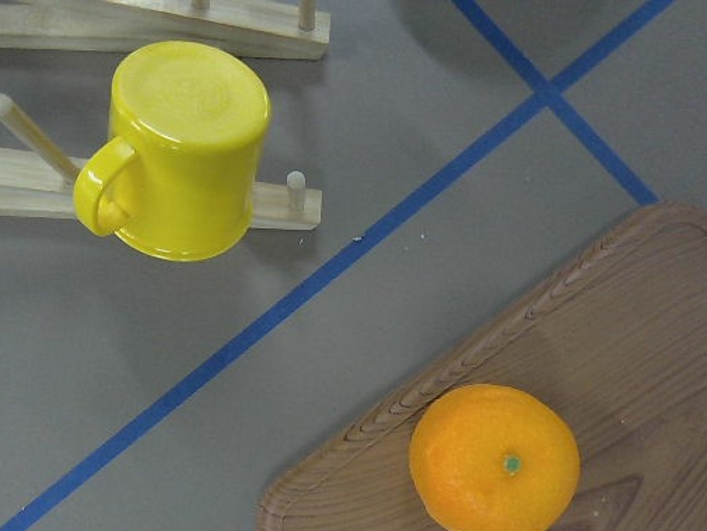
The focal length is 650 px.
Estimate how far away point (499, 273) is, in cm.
35.8
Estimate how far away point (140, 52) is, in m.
0.269
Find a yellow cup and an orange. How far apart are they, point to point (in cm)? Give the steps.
Yellow cup: pixel (168, 188), depth: about 26.9 cm
Orange: pixel (494, 458), depth: about 28.3 cm
Difference across the image: about 18.1 cm
Depth difference = 28.3 - 26.9 = 1.4 cm
Total distance = sqrt(difference across the image^2 + depth difference^2) = sqrt(18.1^2 + 1.4^2) = 18.2 cm
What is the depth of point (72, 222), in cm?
37.1
